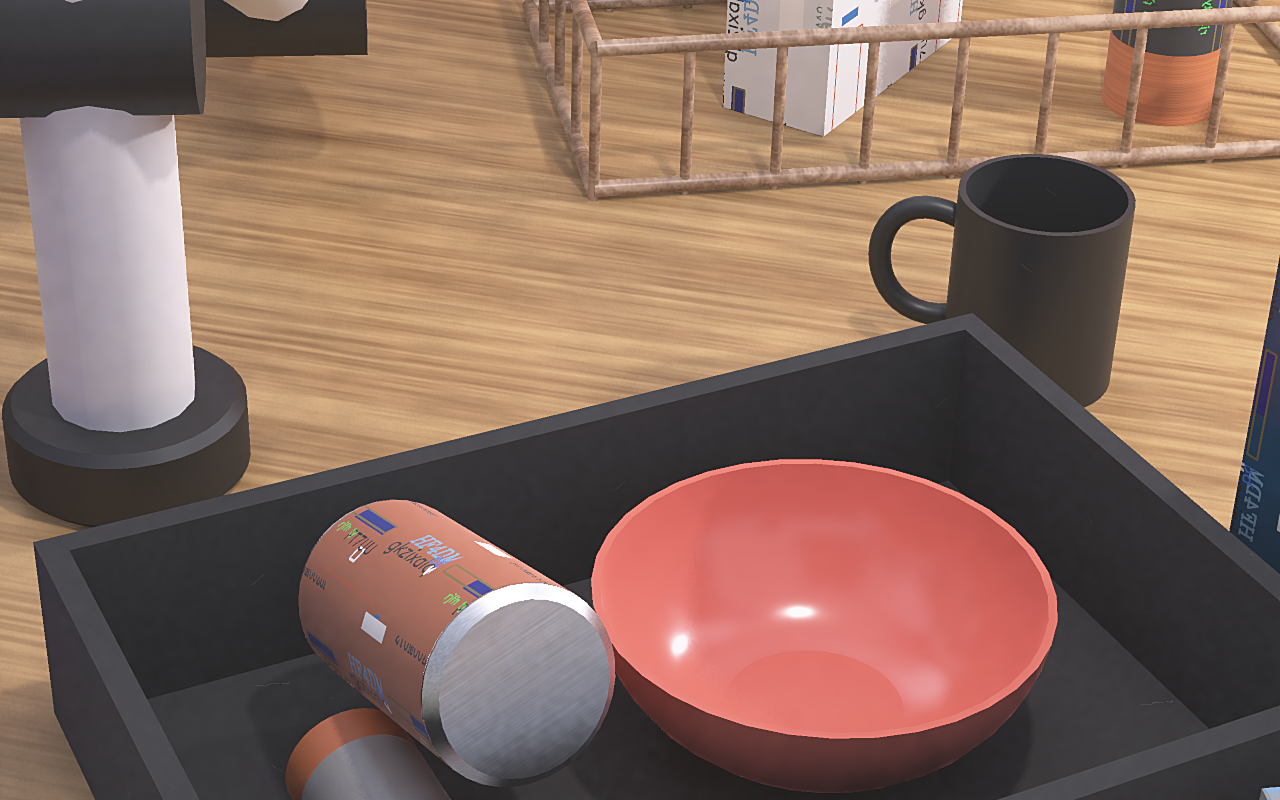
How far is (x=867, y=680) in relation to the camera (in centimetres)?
92.6

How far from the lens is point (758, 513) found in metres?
0.954

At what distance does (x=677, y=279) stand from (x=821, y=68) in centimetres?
17.4

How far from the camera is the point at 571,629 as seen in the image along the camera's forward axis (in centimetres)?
79.3

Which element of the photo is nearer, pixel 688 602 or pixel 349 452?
pixel 688 602

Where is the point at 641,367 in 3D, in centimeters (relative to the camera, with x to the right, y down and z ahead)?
(0.1, -1.4, 111.9)

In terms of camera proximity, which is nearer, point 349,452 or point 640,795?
point 640,795

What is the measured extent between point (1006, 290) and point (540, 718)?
0.359 metres

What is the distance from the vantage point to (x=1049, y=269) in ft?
3.463

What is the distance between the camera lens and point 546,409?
1.088 m

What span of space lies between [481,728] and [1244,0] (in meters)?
0.848

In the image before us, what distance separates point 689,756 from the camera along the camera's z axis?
89.4cm

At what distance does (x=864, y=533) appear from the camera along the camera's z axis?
955mm

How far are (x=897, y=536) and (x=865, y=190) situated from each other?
352 millimetres

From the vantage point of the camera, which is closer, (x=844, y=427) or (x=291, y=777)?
(x=291, y=777)

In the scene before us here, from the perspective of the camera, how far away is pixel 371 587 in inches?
32.62

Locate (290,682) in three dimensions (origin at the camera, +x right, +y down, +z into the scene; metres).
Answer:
(-0.127, 0.102, 0.923)

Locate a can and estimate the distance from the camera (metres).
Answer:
[457,642], 0.776 metres

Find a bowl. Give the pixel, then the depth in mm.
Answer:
[823,621], 950 mm
